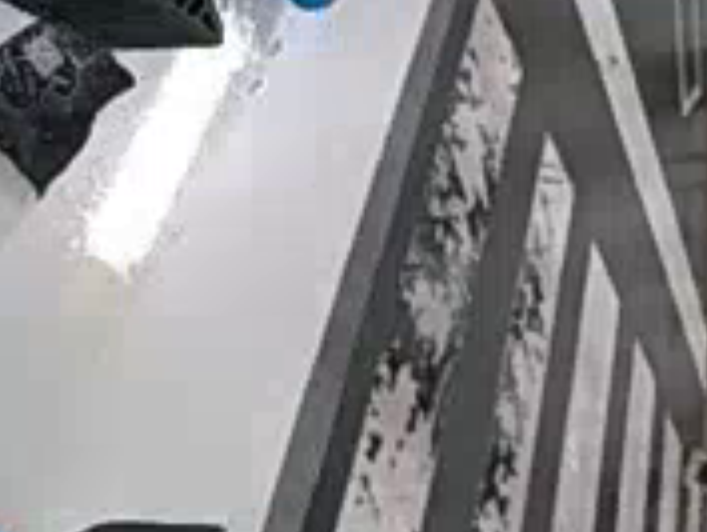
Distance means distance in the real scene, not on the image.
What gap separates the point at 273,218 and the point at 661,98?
552.3 cm

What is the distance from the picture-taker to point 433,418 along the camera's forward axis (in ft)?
7.971

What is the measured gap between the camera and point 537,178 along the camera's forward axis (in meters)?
3.290

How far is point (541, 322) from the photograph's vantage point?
10.635 ft

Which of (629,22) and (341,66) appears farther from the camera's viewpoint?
(629,22)

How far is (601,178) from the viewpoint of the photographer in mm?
4070

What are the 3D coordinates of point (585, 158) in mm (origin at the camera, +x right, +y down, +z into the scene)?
(1055, -495, 3857)

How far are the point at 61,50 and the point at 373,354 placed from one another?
179.9cm

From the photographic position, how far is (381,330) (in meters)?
2.206

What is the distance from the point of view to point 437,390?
245.4 cm

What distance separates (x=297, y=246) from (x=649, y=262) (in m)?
4.711

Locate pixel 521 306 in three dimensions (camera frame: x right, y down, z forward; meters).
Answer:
(0.600, 0.143, 3.050)

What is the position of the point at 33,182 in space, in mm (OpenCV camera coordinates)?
(-135, -36, 413)

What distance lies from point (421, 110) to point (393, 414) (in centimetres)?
85.0

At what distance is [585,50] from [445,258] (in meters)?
1.900

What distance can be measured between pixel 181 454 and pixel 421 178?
1.996 m

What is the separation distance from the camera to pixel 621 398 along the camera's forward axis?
423.8cm

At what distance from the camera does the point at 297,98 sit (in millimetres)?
601

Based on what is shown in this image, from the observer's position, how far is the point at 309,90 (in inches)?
24.17

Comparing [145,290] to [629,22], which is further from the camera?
[629,22]

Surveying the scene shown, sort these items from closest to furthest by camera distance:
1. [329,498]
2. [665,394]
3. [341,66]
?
[341,66] → [329,498] → [665,394]

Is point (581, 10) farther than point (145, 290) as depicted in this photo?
Yes

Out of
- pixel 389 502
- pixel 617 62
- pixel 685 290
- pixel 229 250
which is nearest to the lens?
pixel 229 250
